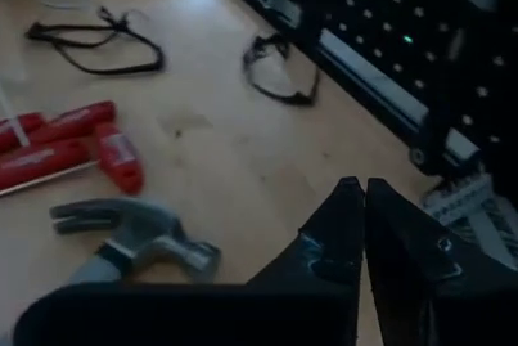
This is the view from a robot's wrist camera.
> To move the red handle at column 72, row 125 toward the middle of the image, do I slide it left or right?
right
> Which half of the picture (left or right) would you mask so that the red handle stays visible?
right
